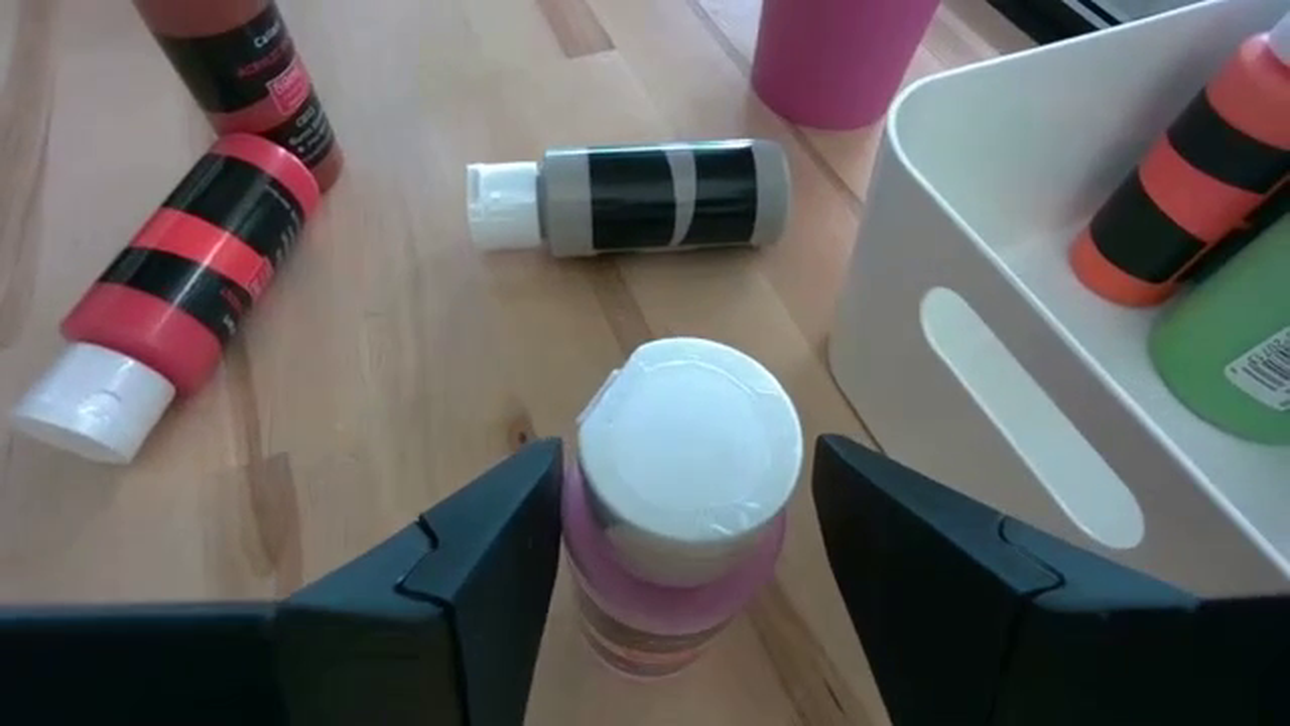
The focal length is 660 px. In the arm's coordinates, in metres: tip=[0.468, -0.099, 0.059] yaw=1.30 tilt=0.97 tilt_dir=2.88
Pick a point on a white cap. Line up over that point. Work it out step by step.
White cap: at (680, 474)
Where the gripper would land: (704, 468)
Offset right in the image ~ -0.006 m
Offset up in the image ~ -0.012 m
Image right, in the arm's axes = (cos(yaw), sin(yaw)) = (cos(1.30), sin(1.30)) = (0.267, 0.964)
Image up, in the arm's axes = (-sin(yaw), cos(yaw)) = (-0.964, 0.267)
Move = offset right * image right + offset up * image up = -0.006 * (0.267, 0.964) + (-0.012) * (-0.964, 0.267) = (0.010, -0.009) m
Target = tip + move = (0.468, -0.099) + (0.010, -0.009) = (0.478, -0.108) m
Length of the move = sqrt(0.010**2 + (-0.009)**2) = 0.013 m
Already lined up (within 0.02 m)? 0.013 < 0.02, so yes
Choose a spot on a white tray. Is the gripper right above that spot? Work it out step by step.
White tray: at (968, 364)
Where the gripper would land: (704, 468)
Offset right in the image ~ 0.059 m
Offset up in the image ~ 0.032 m
Image right, in the arm's axes = (cos(yaw), sin(yaw)) = (cos(1.30), sin(1.30)) = (0.267, 0.964)
Image up, in the arm's axes = (-sin(yaw), cos(yaw)) = (-0.964, 0.267)
Move = offset right * image right + offset up * image up = 0.059 * (0.267, 0.964) + 0.032 * (-0.964, 0.267) = (-0.015, 0.065) m
Target = tip + move = (0.468, -0.099) + (-0.015, 0.065) = (0.453, -0.034) m
Length of the move = sqrt((-0.015)**2 + 0.065**2) = 0.067 m
Lined up (within 0.02 m)? 0.067 >= 0.02, so no
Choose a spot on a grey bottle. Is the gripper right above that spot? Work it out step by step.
Grey bottle: at (635, 200)
Where the gripper would land: (704, 468)
Offset right in the image ~ -0.013 m
Offset up in the image ~ 0.102 m
Image right, in the arm's axes = (cos(yaw), sin(yaw)) = (cos(1.30), sin(1.30)) = (0.267, 0.964)
Image up, in the arm's axes = (-sin(yaw), cos(yaw)) = (-0.964, 0.267)
Move = offset right * image right + offset up * image up = -0.013 * (0.267, 0.964) + 0.102 * (-0.964, 0.267) = (-0.102, 0.015) m
Target = tip + move = (0.468, -0.099) + (-0.102, 0.015) = (0.366, -0.084) m
Length of the move = sqrt((-0.102)**2 + 0.015**2) = 0.103 m
Lined up (within 0.02 m)? 0.103 >= 0.02, so no
